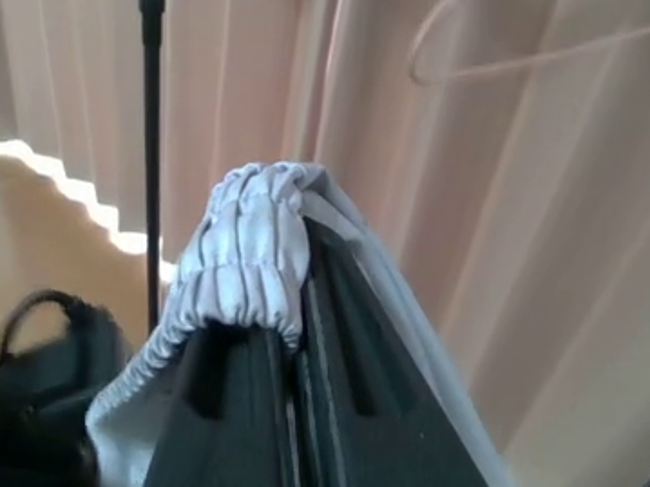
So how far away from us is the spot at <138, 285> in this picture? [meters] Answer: 1.357 meters
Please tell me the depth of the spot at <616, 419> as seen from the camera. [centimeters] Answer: 93.7 centimeters
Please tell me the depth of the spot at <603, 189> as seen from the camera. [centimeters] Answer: 78.3 centimeters
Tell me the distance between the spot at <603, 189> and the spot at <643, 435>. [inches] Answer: 15.4 inches
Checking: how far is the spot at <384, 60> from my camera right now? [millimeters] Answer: 839 millimeters
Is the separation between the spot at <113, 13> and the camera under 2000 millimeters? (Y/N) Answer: Y
